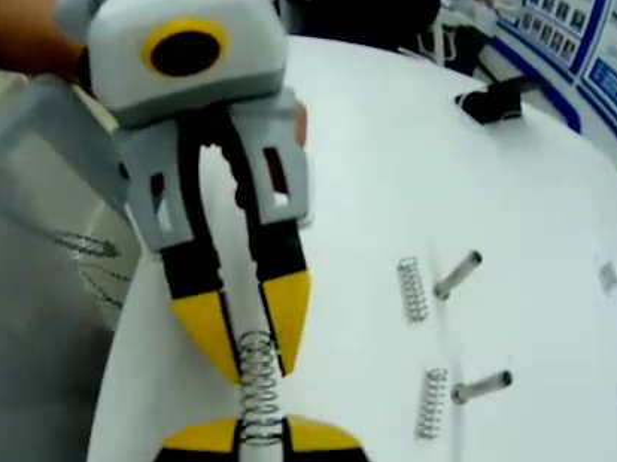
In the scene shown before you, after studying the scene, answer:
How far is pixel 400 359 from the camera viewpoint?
0.210 meters

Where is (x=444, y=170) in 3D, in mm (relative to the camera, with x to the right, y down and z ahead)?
(167, -76, 354)

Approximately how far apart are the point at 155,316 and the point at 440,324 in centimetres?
22.2

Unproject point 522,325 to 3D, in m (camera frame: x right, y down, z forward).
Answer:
(0.212, 0.081, 0.243)

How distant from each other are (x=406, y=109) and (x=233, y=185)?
296 mm

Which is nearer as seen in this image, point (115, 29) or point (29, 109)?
point (115, 29)

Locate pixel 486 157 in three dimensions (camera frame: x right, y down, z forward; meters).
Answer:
(0.262, -0.113, 0.399)

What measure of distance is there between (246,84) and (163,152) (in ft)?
0.150

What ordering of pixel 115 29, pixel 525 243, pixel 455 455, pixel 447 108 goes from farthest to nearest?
pixel 447 108 → pixel 525 243 → pixel 455 455 → pixel 115 29

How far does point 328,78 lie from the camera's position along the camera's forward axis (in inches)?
18.05

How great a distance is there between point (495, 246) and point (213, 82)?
1.016ft

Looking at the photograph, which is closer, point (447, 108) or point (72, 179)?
point (447, 108)

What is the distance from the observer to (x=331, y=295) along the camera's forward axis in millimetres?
234

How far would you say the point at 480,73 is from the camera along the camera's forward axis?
3.168 m

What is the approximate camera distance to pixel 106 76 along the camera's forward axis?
81 millimetres

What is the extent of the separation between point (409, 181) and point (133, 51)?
0.300m

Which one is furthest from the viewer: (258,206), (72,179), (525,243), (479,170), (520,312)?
(72,179)

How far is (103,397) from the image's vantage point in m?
0.159

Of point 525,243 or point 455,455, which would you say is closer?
point 455,455

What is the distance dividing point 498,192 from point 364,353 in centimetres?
28.8

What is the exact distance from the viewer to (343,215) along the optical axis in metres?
0.284

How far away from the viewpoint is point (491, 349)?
22.5 centimetres

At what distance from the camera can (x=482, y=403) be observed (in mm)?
196
